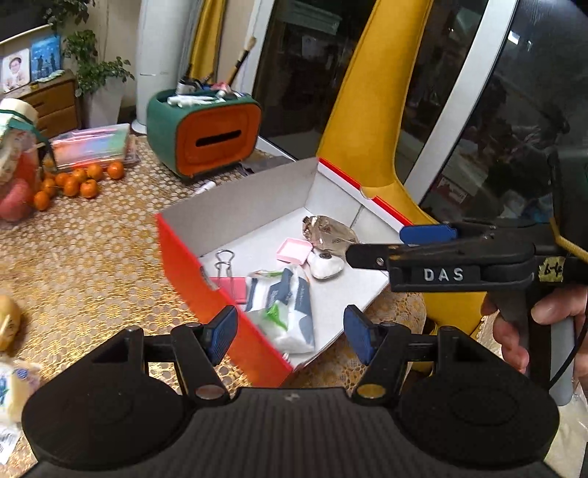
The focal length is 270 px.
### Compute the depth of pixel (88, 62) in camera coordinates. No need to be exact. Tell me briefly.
The range from the camera to pixel (88, 62) is 97 centimeters.

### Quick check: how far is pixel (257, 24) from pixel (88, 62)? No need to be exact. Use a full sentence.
Taking depth into account, pixel (257, 24) and pixel (88, 62) are 99 centimeters apart.

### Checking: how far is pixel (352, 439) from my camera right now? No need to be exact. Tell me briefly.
Judging by eye, pixel (352, 439) is 4 centimeters from the camera.

